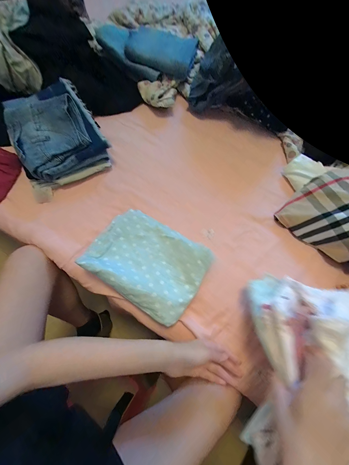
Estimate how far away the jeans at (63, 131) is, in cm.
47.6
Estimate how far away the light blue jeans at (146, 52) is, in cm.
63.0
